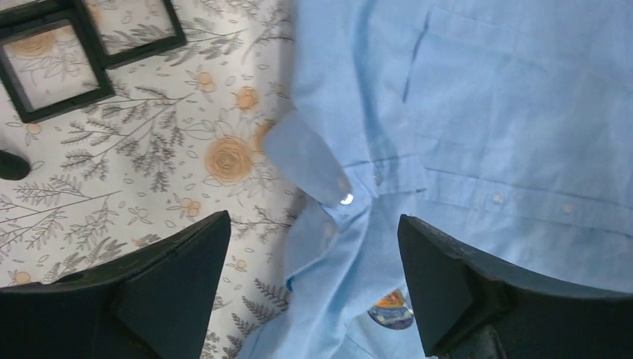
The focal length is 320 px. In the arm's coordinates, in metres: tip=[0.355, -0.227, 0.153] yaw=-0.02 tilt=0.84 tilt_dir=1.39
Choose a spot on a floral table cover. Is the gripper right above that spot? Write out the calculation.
Floral table cover: at (148, 161)
Where the gripper would land: (288, 197)
Error right in the image ≈ -0.118 m
Error up in the image ≈ 0.032 m
Image right, in the arm's axes = (cos(yaw), sin(yaw)) = (cos(-0.02), sin(-0.02)) = (1.000, -0.020)
Image up, in the arm's axes = (-sin(yaw), cos(yaw)) = (0.020, 1.000)
Move = error right × image right + error up × image up = -0.118 × (1.000, -0.020) + 0.032 × (0.020, 1.000) = (-0.117, 0.034) m
New position = tip + move = (0.355, -0.227) + (-0.117, 0.034) = (0.238, -0.193) m
Length of the move = √((-0.117)² + 0.034²) = 0.122 m
Lined up (within 0.02 m)? 0.122 ≥ 0.02, so no
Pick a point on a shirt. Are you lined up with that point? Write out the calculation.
Shirt: at (457, 125)
Where the gripper would land: (288, 197)
Error right in the image ≈ 0.161 m
Error up in the image ≈ 0.067 m
Image right, in the arm's axes = (cos(yaw), sin(yaw)) = (cos(-0.02), sin(-0.02)) = (1.000, -0.020)
Image up, in the arm's axes = (-sin(yaw), cos(yaw)) = (0.020, 1.000)
Move = error right × image right + error up × image up = 0.161 × (1.000, -0.020) + 0.067 × (0.020, 1.000) = (0.162, 0.064) m
New position = tip + move = (0.355, -0.227) + (0.162, 0.064) = (0.517, -0.163) m
Length of the move = √(0.162² + 0.064²) = 0.174 m
Lined up (within 0.02 m)? 0.174 ≥ 0.02, so no
